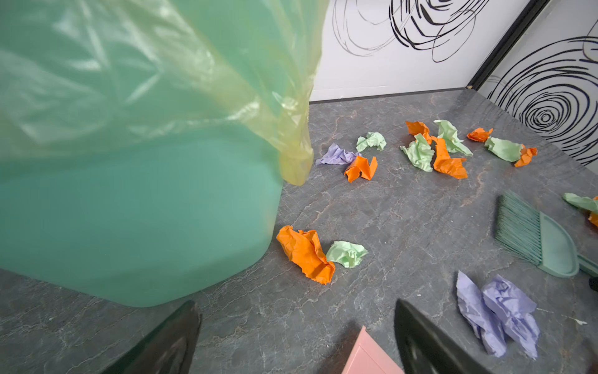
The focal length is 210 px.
How should I move, left or right, to get my gripper in line with the pink dustpan?
Right.

How far forward until the jaws are level with the pink dustpan? I need it in centimetres.
Approximately 6.0 centimeters.

How far left or right should I steer the arm to line up with the lavender scrap at <507, 301>? I need it in centimetres.
Right: 26.5 centimeters.

Along the approach direction, how far is the lavender scrap at <507, 301> past the fingertips? I need it in centimetres.
Approximately 10.9 centimeters.

